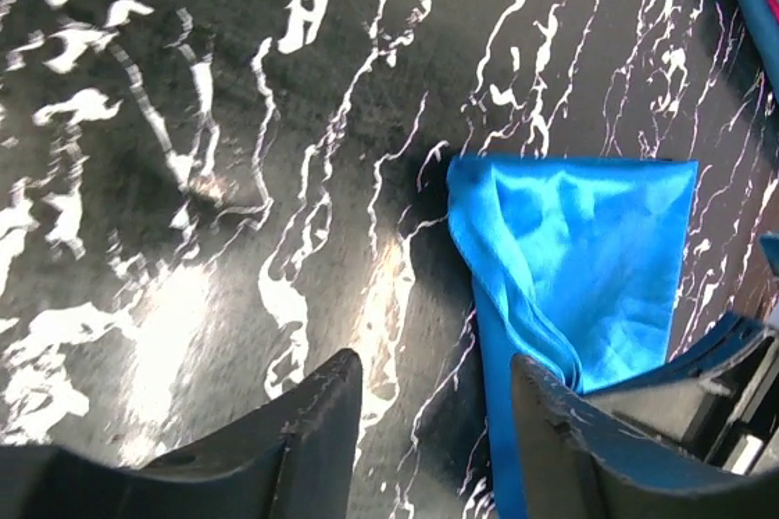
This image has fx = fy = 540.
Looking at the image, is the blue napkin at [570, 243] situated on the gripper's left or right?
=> Hmm, right.
